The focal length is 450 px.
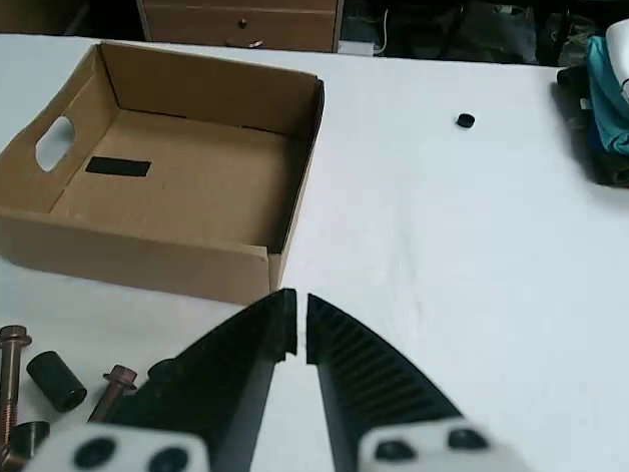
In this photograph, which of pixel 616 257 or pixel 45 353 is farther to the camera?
pixel 616 257

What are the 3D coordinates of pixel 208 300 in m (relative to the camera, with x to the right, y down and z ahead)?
(-0.070, 0.043, 0.301)

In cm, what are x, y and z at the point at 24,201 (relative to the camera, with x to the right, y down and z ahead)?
(-19.9, -2.3, 31.6)

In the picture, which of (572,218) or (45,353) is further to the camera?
(572,218)

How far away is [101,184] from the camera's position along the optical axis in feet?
1.159

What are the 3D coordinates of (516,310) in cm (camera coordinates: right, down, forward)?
(13.9, 5.1, 30.9)

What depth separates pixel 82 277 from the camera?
0.303m

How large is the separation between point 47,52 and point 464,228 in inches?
17.17

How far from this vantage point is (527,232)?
352 millimetres

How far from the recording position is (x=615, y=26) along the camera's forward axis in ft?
1.380

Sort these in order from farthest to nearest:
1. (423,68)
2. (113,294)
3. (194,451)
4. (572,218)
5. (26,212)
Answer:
1. (423,68)
2. (572,218)
3. (113,294)
4. (26,212)
5. (194,451)

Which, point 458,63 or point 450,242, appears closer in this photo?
point 450,242

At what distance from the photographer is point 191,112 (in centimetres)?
39.6

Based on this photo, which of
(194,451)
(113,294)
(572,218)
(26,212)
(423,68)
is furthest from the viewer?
(423,68)

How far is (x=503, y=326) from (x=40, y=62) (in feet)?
1.571

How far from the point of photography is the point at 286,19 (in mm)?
1462

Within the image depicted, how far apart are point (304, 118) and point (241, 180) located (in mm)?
78

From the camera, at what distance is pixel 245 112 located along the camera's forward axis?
1.267 ft

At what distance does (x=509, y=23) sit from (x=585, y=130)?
2.005m

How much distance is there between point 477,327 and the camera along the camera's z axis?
0.300 meters

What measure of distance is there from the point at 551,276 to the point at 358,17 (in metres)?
1.983

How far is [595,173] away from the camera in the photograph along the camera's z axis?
0.396m

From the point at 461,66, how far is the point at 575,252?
9.62 inches
